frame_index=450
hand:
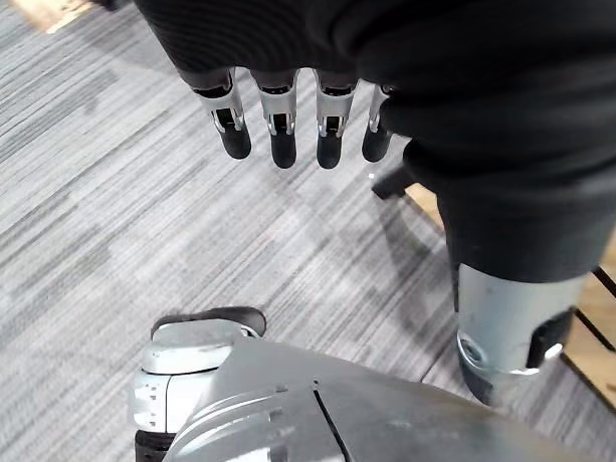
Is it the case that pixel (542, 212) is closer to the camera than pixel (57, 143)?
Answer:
yes
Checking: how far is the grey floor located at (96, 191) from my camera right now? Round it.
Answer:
23 inches
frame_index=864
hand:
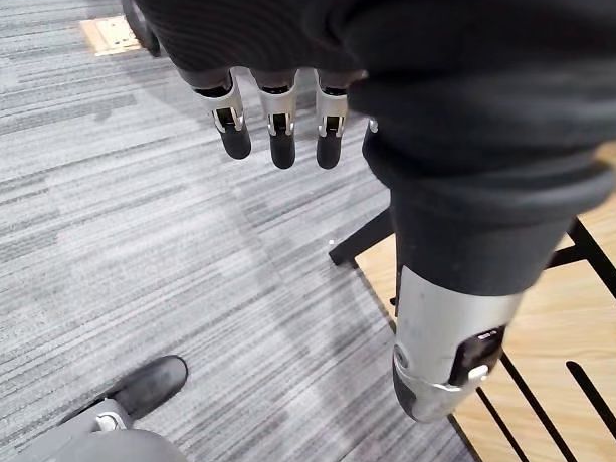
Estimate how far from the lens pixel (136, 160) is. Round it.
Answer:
26 inches
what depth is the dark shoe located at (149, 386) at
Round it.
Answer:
20 inches
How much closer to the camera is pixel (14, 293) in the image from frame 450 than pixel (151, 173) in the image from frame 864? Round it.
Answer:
6 inches
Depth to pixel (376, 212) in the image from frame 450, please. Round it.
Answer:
26 inches
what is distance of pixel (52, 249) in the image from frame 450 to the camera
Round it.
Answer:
21 inches
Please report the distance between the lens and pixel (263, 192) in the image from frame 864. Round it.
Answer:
29 inches
